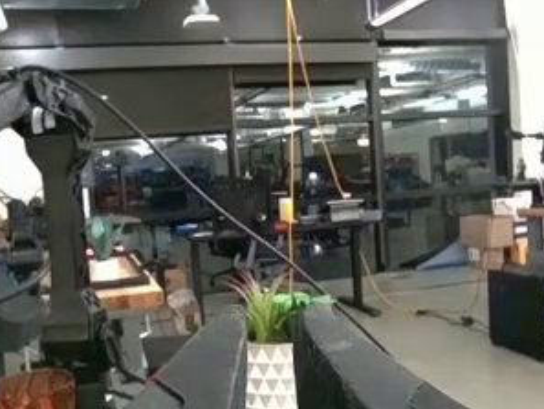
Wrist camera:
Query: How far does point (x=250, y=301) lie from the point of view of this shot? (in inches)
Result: 26.5
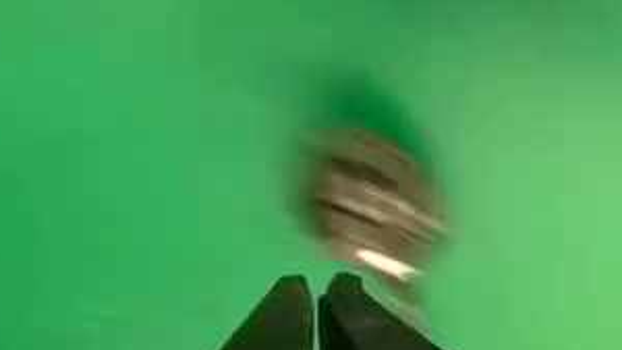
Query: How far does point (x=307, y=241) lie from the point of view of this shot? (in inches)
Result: 9.4
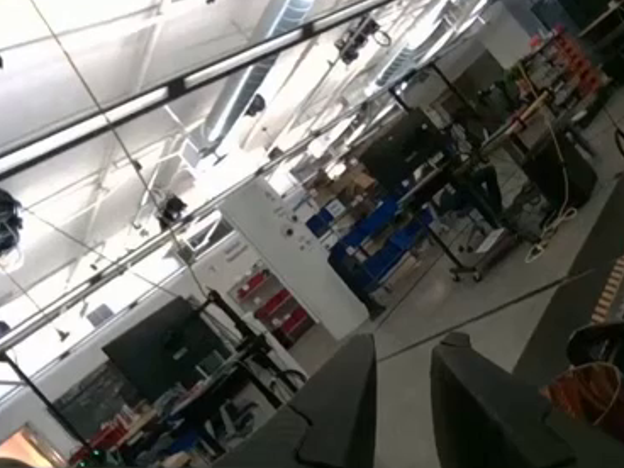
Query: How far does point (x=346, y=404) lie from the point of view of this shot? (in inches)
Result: 2.9
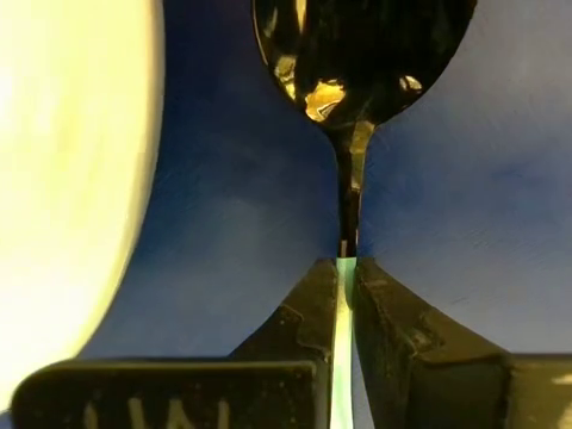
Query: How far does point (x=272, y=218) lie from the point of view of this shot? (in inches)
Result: 4.7
